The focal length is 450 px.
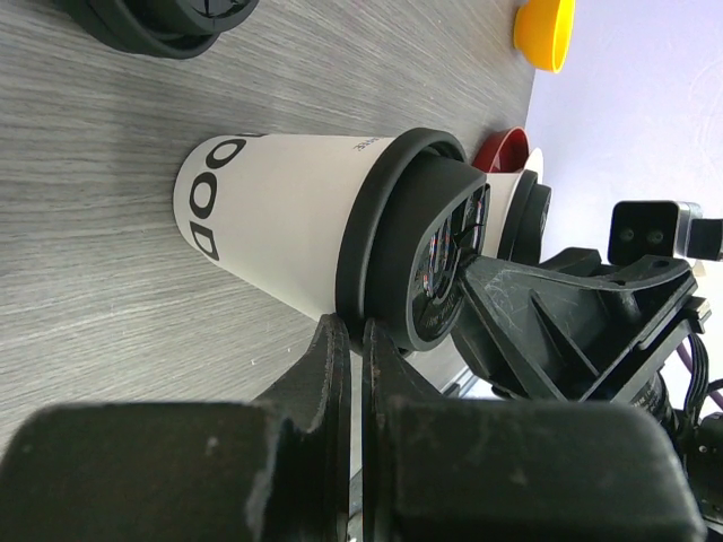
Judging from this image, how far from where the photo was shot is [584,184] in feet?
2.497

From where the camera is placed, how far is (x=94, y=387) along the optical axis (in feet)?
0.609

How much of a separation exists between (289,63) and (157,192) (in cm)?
10.7

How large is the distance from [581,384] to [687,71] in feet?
2.348

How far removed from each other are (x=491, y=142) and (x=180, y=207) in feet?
1.534

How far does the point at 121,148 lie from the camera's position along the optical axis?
0.174m

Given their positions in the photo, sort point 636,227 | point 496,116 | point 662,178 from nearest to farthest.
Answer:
point 636,227 < point 496,116 < point 662,178

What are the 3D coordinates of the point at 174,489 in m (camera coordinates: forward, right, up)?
(0.030, -0.013, -0.015)

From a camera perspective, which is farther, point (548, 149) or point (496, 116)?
point (548, 149)

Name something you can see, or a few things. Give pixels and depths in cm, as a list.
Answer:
- cup [282, 226]: 15.6 cm

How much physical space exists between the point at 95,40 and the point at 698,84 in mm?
820

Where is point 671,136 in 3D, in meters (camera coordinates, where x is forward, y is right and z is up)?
(0.692, 0.488, 0.217)

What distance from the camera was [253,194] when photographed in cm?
16.6

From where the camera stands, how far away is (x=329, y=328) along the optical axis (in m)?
0.132

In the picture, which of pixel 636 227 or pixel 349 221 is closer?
pixel 349 221

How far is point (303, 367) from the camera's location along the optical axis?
10.0 cm

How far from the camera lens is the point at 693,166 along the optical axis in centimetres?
68.4

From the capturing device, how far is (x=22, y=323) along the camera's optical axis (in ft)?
0.513
